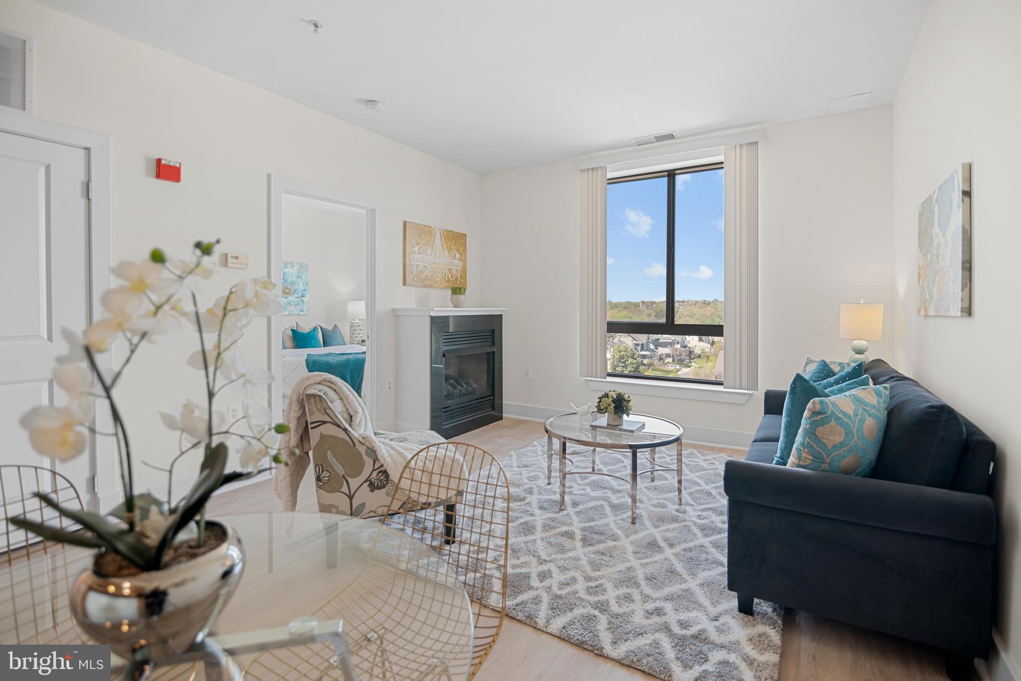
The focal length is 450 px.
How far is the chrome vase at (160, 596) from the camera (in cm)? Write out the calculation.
Edges: (74, 621), (244, 554)
Real span ≈ 23.4 cm
Span in the image = √((244 - 74)² + (621 - 554)²) = 183 px
Distance = focal length × real span / span in the image = 450 × 23.4 / 183 = 57.5 cm
